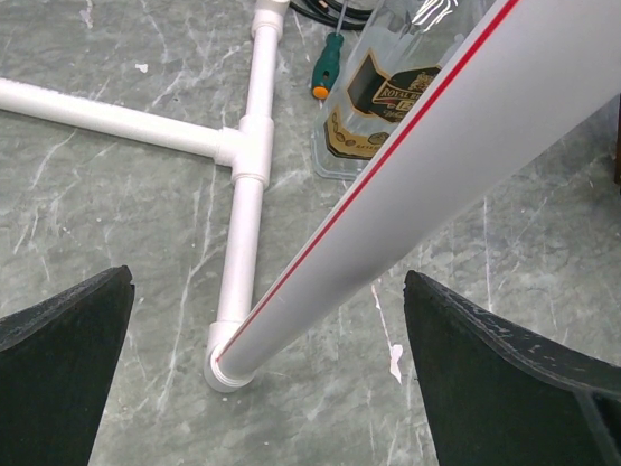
How much farther forward along the gripper's axis is the screwdriver seen at (325, 64) than the fingertips in inches? 14.7 in
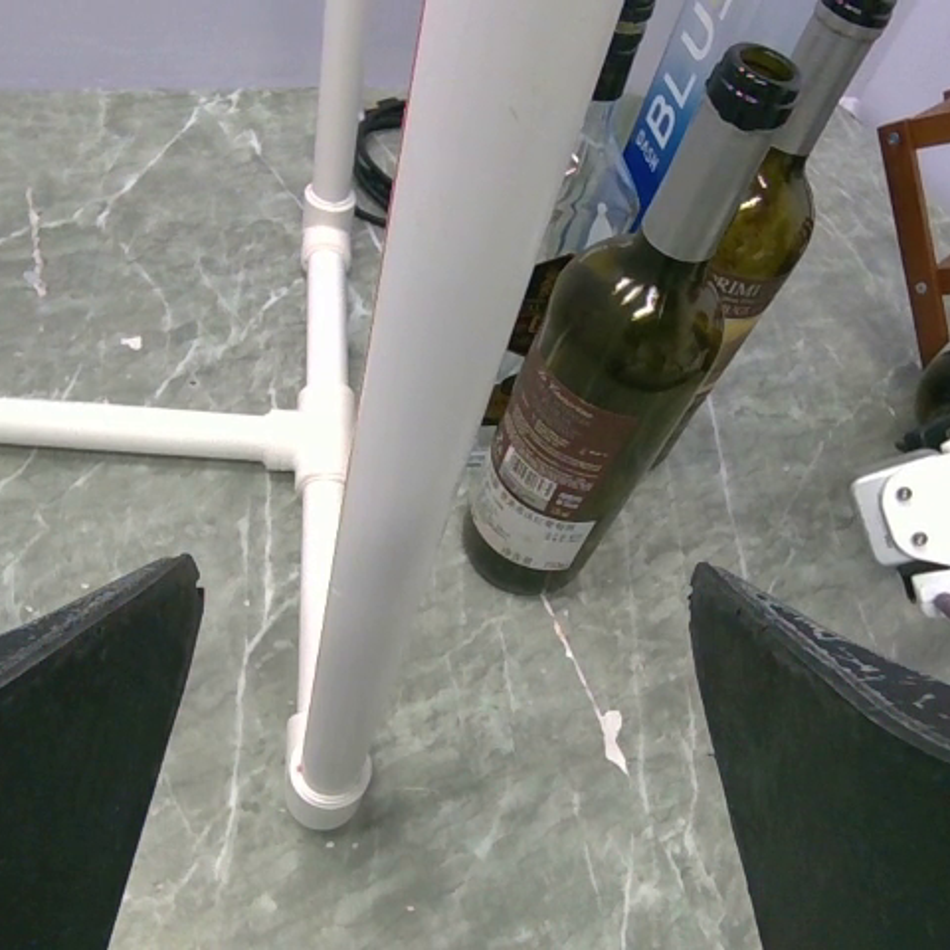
How much farther forward along the gripper's axis is the wine bottle seen at (622, 355) than the fingertips in inches? 6.6 in
